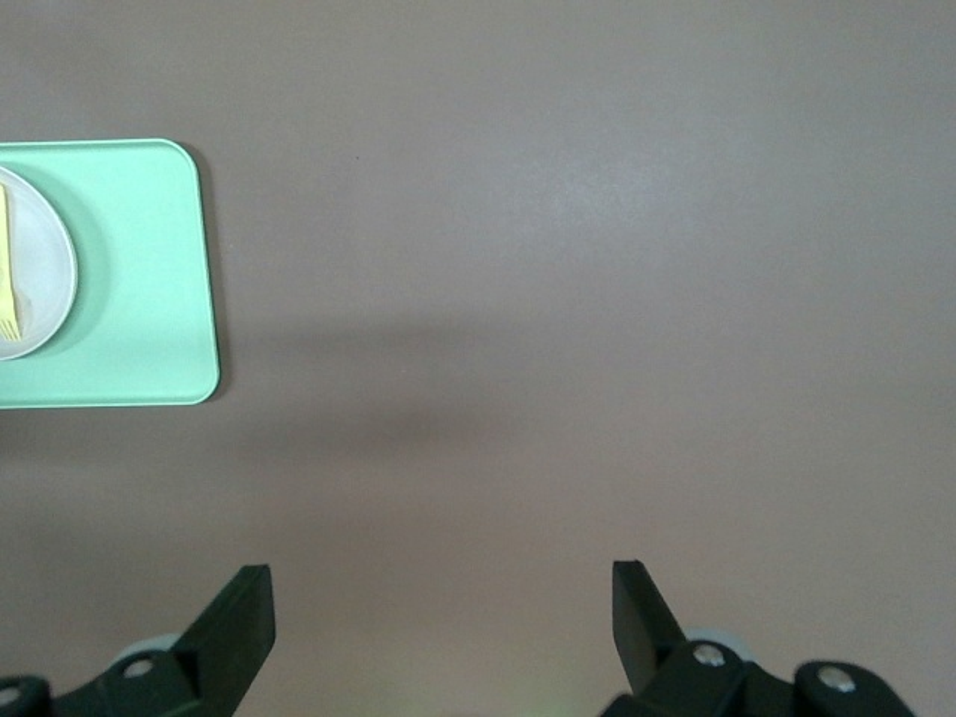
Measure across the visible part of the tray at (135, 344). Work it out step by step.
Actual size ≈ 27.0 cm
Opposite edges: (104, 140), (110, 404)
Size in the image = √((110 − 104)² + (404 − 140)²) = 264 px
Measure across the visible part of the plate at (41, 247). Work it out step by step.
Actual size ≈ 15.5 cm
Opposite edges: (38, 193), (38, 347)
Size in the image = 347 − 193 = 154 px
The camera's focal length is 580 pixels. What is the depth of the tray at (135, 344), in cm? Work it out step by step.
Depth = focal length × actual size / size in the image = 580 × 27.0 / 264 = 59.3 cm
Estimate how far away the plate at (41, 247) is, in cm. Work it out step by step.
Depth = focal length × actual size / size in the image = 580 × 15.5 / 154 = 58.4 cm
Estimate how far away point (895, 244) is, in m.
0.566
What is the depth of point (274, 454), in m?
0.624
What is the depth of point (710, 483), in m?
0.619
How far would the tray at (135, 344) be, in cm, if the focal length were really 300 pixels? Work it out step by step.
Depth = focal length × actual size / size in the image = 300 × 27.0 / 264 = 30.7 cm
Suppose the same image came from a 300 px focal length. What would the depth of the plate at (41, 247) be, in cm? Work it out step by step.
Depth = focal length × actual size / size in the image = 300 × 15.5 / 154 = 30.2 cm
